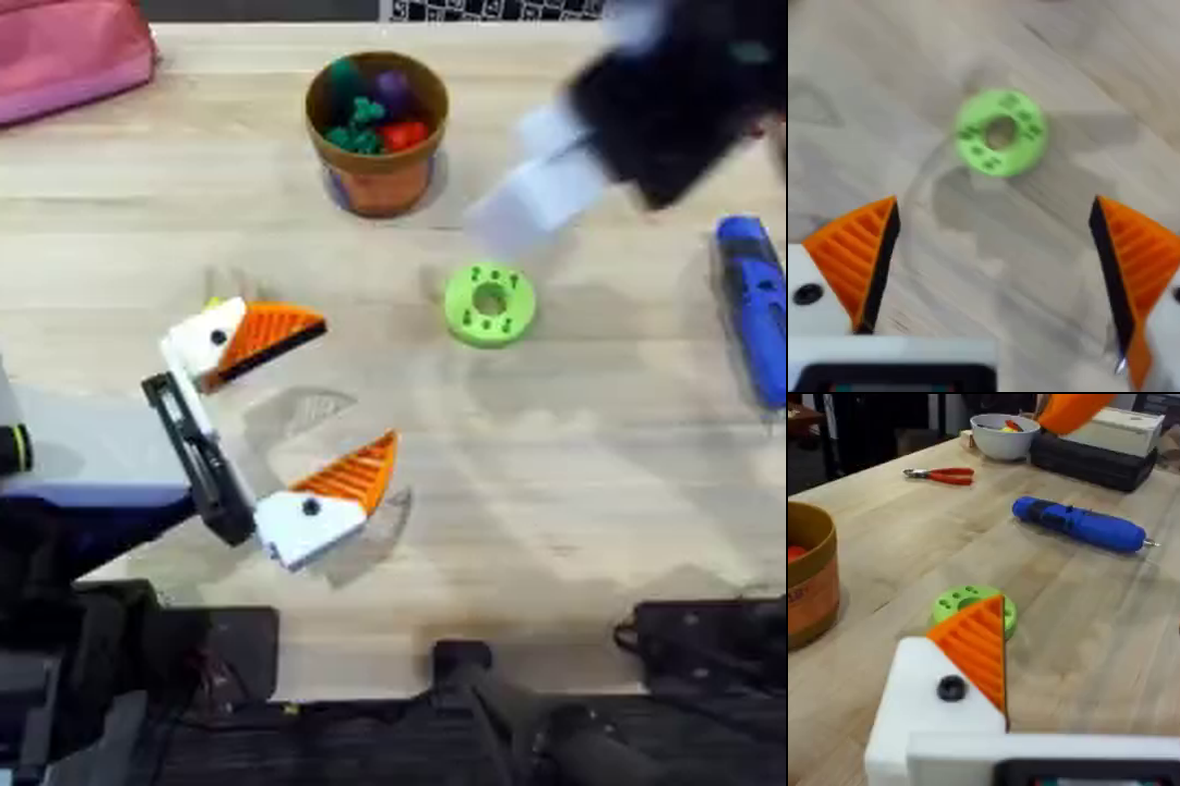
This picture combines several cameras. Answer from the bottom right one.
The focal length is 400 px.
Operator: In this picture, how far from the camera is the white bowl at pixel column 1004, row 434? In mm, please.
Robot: 806 millimetres from the camera.
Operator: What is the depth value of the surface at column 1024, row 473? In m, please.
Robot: 0.829 metres or so.
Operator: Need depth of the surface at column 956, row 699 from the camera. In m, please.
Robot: Close to 0.130 metres.
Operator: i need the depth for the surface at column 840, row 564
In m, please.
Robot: That's 0.513 metres.
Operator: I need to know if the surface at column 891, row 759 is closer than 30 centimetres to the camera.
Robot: Yes
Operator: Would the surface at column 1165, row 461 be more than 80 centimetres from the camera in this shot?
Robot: Yes
